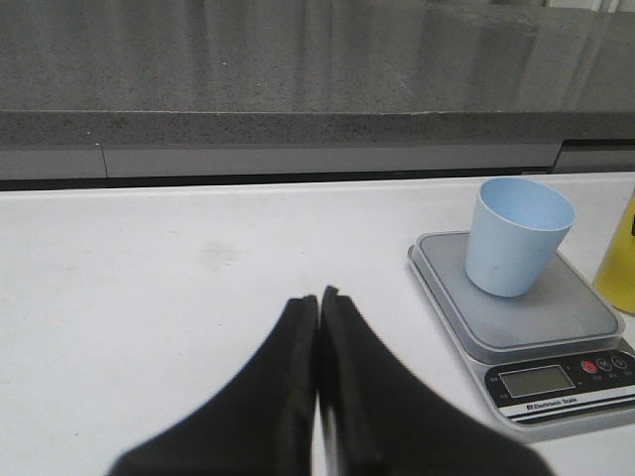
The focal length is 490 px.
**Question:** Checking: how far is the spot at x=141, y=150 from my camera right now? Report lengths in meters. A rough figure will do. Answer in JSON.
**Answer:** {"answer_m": 0.55}

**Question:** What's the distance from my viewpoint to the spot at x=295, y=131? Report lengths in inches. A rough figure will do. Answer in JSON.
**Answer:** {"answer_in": 22}

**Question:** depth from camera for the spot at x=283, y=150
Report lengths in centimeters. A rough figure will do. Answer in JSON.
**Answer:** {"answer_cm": 59}

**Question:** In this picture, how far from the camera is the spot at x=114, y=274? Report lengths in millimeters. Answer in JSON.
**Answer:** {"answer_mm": 457}

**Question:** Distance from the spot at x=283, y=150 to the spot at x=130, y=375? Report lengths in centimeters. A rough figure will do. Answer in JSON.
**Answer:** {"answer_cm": 31}

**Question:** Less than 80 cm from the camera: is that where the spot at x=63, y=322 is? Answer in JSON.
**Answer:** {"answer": true}

